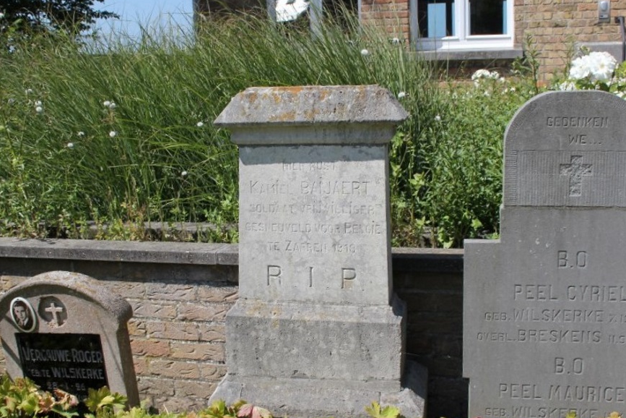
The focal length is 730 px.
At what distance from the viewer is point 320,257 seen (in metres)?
3.54

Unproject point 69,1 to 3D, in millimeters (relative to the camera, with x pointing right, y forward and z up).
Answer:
(-4899, 14804, 4180)

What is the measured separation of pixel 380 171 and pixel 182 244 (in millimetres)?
1518

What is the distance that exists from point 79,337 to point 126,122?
2034 millimetres

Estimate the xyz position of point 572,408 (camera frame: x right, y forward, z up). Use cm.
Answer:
(119, 332, -91)

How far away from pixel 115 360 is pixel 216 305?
0.71 meters

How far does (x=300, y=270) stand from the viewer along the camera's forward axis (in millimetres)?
3590

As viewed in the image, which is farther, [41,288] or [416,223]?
[416,223]

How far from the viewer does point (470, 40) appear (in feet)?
30.5

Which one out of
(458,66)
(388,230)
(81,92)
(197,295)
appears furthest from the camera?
(458,66)

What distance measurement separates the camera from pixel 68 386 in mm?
3914

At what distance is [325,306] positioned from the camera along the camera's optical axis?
358 centimetres

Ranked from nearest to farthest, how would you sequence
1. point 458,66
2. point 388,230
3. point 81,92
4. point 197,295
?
point 388,230, point 197,295, point 81,92, point 458,66

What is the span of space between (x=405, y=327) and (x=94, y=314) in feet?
5.24

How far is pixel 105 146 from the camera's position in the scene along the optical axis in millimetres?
5270

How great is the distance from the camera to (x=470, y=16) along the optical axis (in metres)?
9.32

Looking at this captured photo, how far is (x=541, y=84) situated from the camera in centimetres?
631

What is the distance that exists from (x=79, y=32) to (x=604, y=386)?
543 cm

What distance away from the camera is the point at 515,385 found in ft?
11.0

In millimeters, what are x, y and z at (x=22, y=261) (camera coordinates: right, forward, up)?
(-1823, 4596, -328)

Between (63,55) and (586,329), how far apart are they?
4850 millimetres

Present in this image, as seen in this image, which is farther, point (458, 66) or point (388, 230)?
point (458, 66)

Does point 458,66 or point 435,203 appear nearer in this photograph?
point 435,203
